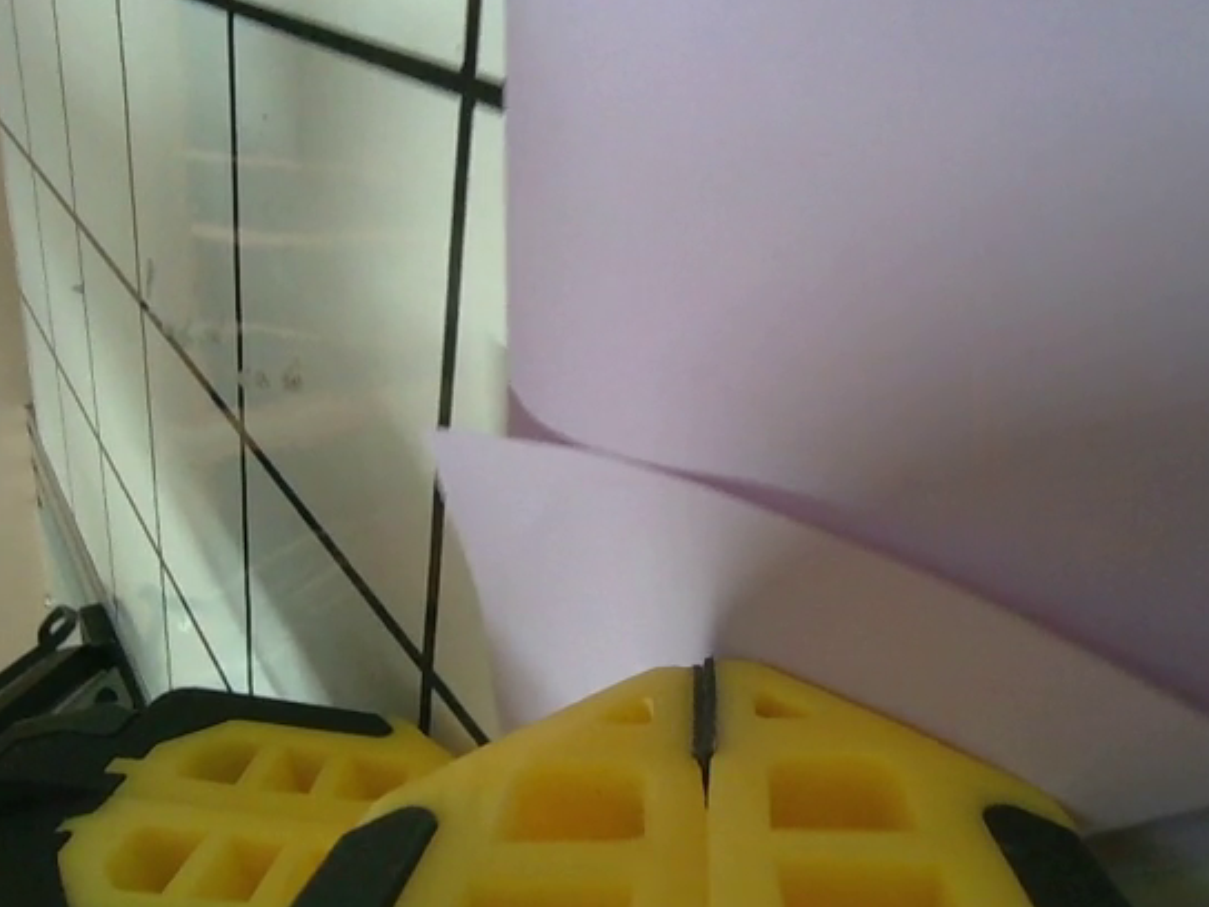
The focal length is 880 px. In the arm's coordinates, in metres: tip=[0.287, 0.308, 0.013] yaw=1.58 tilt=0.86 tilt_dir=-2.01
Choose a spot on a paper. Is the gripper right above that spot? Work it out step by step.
Paper: at (616, 570)
Spot straight below the gripper: (738, 701)
Gap right in the picture ≈ -0.020 m
Gap up in the picture ≈ 0.010 m
Picture right, in the arm's axes = (cos(yaw), sin(yaw)) = (cos(1.58), sin(1.58)) = (-0.009, 1.000)
Picture up, in the arm's axes = (-sin(yaw), cos(yaw)) = (-1.000, -0.009)
Move = gap right × picture right + gap up × picture up = -0.020 × (-0.009, 1.000) + 0.010 × (-1.000, -0.009) = (-0.010, -0.020) m
Target = tip + move = (0.287, 0.308) + (-0.010, -0.020) = (0.277, 0.288) m
Distance to move = √((-0.010)² + (-0.020)²) = 0.022 m
Lined up (within 0.02 m)? 0.022 ≥ 0.02, so no
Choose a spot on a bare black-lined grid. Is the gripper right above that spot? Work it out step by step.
Bare black-lined grid: at (454, 81)
Spot straight below the gripper: (738, 701)
Gap right in the picture ≈ -0.048 m
Gap up in the picture ≈ 0.074 m
Picture right, in the arm's axes = (cos(yaw), sin(yaw)) = (cos(1.58), sin(1.58)) = (-0.009, 1.000)
Picture up, in the arm's axes = (-sin(yaw), cos(yaw)) = (-1.000, -0.009)
Move = gap right × picture right + gap up × picture up = -0.048 × (-0.009, 1.000) + 0.074 × (-1.000, -0.009) = (-0.074, -0.049) m
Target = tip + move = (0.287, 0.308) + (-0.074, -0.049) = (0.213, 0.259) m
Distance to move = √((-0.074)² + (-0.049)²) = 0.089 m
Lined up (within 0.02 m)? 0.089 ≥ 0.02, so no
